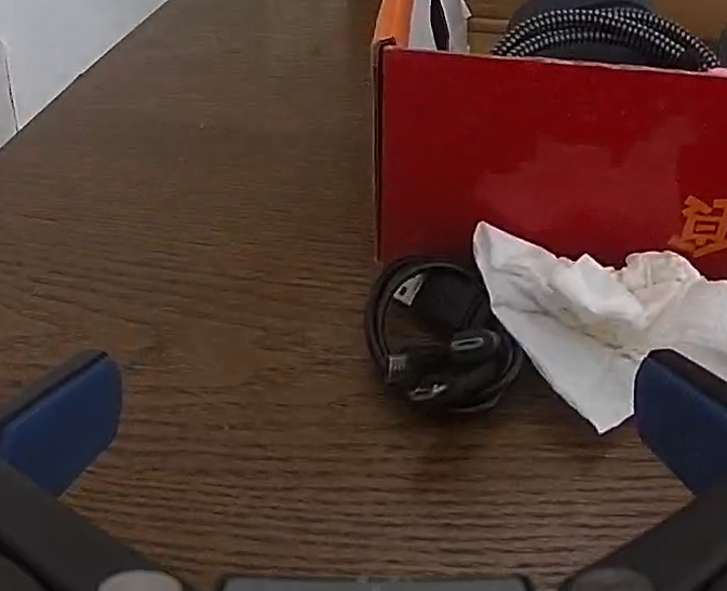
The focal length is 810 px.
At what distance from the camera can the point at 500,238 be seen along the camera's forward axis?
0.707 feet

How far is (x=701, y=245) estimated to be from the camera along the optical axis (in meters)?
0.22

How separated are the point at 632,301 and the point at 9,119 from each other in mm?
895

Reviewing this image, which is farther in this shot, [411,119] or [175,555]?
[411,119]

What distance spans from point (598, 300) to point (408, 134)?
0.220ft

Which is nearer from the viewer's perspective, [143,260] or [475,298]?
[475,298]

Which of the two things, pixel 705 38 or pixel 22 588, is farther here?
pixel 705 38

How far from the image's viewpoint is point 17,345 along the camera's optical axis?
8.56 inches

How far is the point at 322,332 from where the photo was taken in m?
0.23

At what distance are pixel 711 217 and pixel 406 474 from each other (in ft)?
0.37

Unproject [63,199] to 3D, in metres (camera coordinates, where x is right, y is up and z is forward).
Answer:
(-0.111, 0.033, 0.282)

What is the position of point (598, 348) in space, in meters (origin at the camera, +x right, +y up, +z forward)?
(0.060, -0.015, 0.200)

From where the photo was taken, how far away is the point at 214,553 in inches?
6.57

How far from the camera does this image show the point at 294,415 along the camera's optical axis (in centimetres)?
20.0

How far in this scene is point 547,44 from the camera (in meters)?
0.26

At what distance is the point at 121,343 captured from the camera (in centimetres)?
22.0

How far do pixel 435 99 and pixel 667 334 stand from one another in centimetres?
8.5

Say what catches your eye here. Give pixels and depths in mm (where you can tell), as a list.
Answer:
- red cardboard box [710, 179]: 210 mm
- black cable coil [435, 337]
- crumpled white tissue [645, 317]: 194 mm
